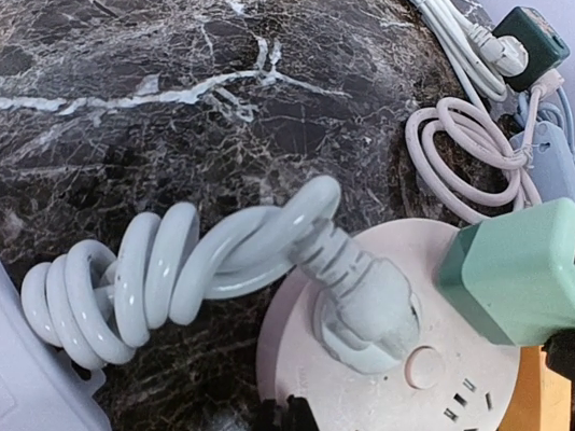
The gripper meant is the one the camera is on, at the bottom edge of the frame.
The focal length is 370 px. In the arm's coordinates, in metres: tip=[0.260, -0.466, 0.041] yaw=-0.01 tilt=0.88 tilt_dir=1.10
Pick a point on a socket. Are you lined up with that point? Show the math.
Socket: at (421, 416)
Going straight down, the gripper lands at: (249, 400)
Error right in the image ~ 0.044 m
Error up in the image ~ -0.007 m
Image right, in the arm's axes = (cos(yaw), sin(yaw)) = (cos(-0.01), sin(-0.01)) = (1.000, -0.010)
Image up, in the arm's axes = (-sin(yaw), cos(yaw)) = (0.010, 1.000)
Move = error right * image right + error up * image up = 0.044 * (1.000, -0.010) + (-0.007) * (0.010, 1.000) = (0.044, -0.007) m
New position = tip + move = (0.260, -0.466) + (0.044, -0.007) = (0.304, -0.473) m
Distance to move = sqrt(0.044**2 + (-0.007)**2) = 0.045 m
Lined up (within 0.02 m)? 0.045 >= 0.02, so no
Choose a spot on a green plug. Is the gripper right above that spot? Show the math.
Green plug: at (524, 270)
Going straight down, the gripper lands at: (249, 400)
Error right in the image ~ 0.040 m
Error up in the image ~ 0.033 m
Image right, in the arm's axes = (cos(yaw), sin(yaw)) = (cos(-0.01), sin(-0.01)) = (1.000, -0.010)
Image up, in the arm's axes = (-sin(yaw), cos(yaw)) = (0.010, 1.000)
Move = error right * image right + error up * image up = 0.040 * (1.000, -0.010) + 0.033 * (0.010, 1.000) = (0.040, 0.033) m
New position = tip + move = (0.260, -0.466) + (0.040, 0.033) = (0.300, -0.433) m
Distance to move = sqrt(0.040**2 + 0.033**2) = 0.052 m
Lined up (within 0.02 m)? 0.052 >= 0.02, so no
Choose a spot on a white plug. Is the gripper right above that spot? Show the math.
White plug: at (361, 308)
Going straight down, the gripper lands at: (249, 400)
Error right in the image ~ 0.006 m
Error up in the image ~ 0.028 m
Image right, in the arm's axes = (cos(yaw), sin(yaw)) = (cos(-0.01), sin(-0.01)) = (1.000, -0.010)
Image up, in the arm's axes = (-sin(yaw), cos(yaw)) = (0.010, 1.000)
Move = error right * image right + error up * image up = 0.006 * (1.000, -0.010) + 0.028 * (0.010, 1.000) = (0.006, 0.028) m
New position = tip + move = (0.260, -0.466) + (0.006, 0.028) = (0.266, -0.438) m
Distance to move = sqrt(0.006**2 + 0.028**2) = 0.029 m
Lined up (within 0.02 m)? 0.029 >= 0.02, so no
